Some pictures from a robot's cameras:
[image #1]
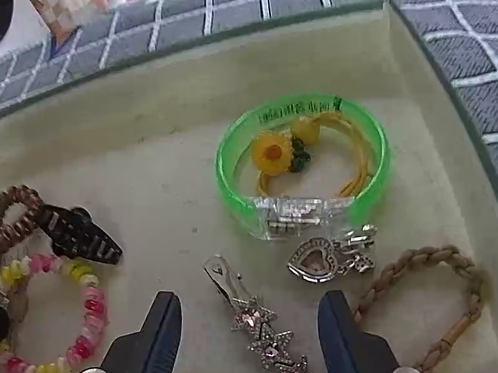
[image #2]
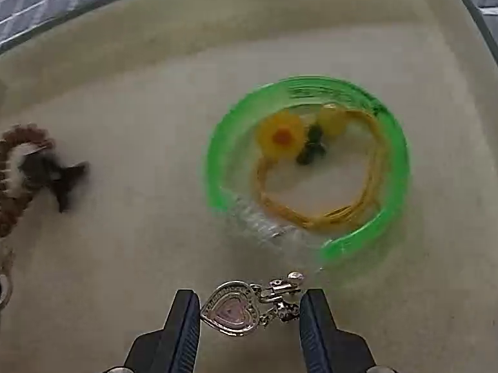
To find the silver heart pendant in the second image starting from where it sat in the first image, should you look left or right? left
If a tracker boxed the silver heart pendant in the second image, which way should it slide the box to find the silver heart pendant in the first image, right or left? right
